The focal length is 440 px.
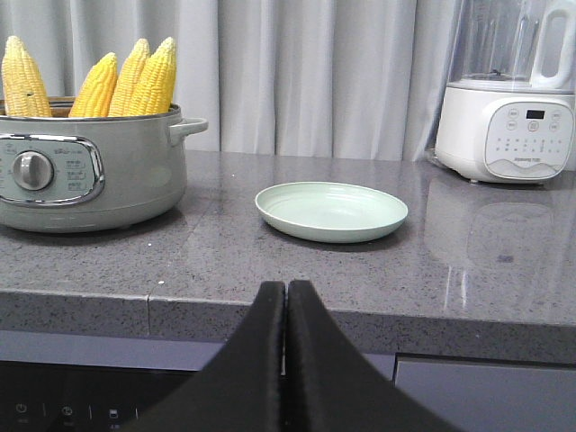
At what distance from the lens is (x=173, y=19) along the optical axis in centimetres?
92.1

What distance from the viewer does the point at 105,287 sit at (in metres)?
0.404

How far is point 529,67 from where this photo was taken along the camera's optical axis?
787mm

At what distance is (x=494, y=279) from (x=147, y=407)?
0.366 meters

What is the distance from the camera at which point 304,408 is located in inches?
2.71

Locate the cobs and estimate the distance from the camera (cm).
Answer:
[135, 79], 60.4 cm

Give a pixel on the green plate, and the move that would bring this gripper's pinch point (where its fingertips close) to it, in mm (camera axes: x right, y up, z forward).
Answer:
(331, 211), offset (54, 20, 492)

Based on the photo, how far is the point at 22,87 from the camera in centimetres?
54.8

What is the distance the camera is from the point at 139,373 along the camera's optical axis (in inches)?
16.88

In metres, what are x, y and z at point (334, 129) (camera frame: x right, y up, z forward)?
(0.092, 0.165, 0.981)

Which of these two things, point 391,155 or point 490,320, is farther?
point 391,155

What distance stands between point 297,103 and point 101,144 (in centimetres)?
57.4

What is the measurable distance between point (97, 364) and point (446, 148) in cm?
69.7

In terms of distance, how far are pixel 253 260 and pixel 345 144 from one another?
0.584 meters

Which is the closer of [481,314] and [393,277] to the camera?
[481,314]

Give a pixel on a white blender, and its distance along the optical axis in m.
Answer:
(508, 94), 0.750 m

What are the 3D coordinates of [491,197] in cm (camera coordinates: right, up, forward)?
(31.6, 1.0, 71.5)

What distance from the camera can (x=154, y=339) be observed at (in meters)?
0.404

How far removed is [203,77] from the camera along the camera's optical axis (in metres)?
0.939

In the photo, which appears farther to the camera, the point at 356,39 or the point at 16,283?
the point at 356,39
